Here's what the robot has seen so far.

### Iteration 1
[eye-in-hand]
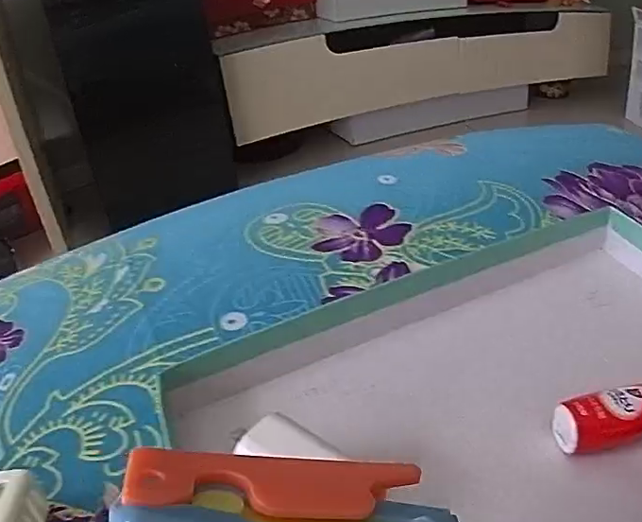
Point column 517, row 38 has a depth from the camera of 1.55 m.
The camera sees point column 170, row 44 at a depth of 1.15 m.
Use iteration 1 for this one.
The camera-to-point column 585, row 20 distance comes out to 1.63 m.

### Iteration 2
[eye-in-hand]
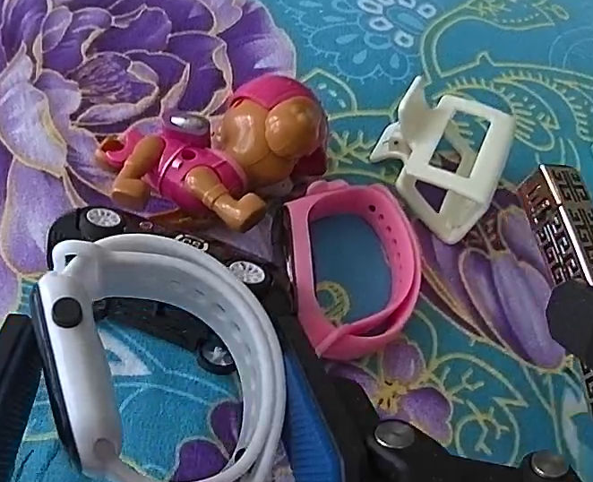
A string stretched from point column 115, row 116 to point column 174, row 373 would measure 0.11 m.

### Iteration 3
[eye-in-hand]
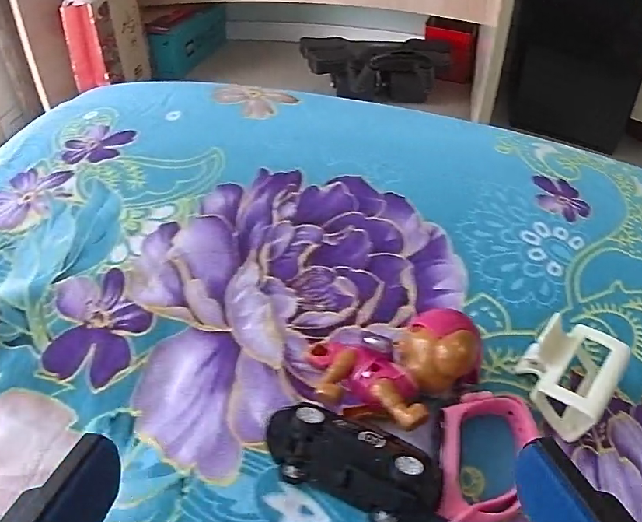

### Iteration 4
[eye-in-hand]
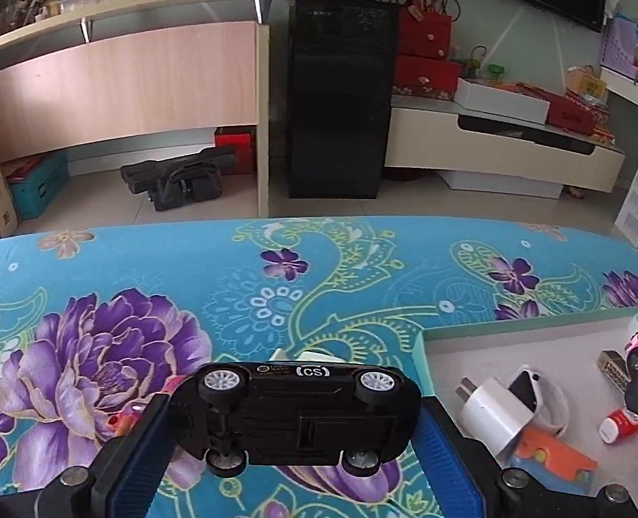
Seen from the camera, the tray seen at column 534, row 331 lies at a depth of 0.30 m.
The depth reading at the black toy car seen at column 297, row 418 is 0.10 m.
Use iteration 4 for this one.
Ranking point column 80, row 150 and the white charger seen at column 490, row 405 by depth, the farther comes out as point column 80, row 150.
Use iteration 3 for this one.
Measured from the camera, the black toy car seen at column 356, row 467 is 0.17 m away.
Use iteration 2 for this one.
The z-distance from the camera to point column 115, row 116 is 0.20 m.
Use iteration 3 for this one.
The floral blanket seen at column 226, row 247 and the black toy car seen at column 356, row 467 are 0.16 m apart.
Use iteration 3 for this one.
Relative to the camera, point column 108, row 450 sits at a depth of 0.10 m.
